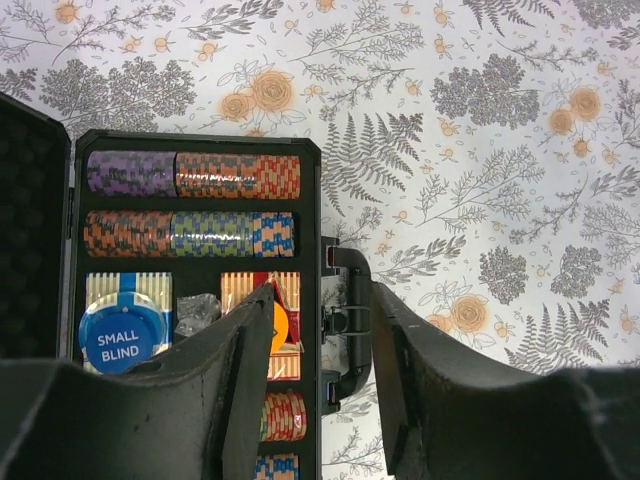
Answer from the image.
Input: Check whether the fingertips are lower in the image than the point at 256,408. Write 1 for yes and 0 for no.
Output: 0.
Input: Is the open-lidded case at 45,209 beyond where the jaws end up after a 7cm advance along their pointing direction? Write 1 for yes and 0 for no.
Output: 1
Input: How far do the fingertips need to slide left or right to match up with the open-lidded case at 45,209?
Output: Left by 22.2cm.
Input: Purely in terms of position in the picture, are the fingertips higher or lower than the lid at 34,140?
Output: Lower.
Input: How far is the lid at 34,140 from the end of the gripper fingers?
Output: 28.6cm.
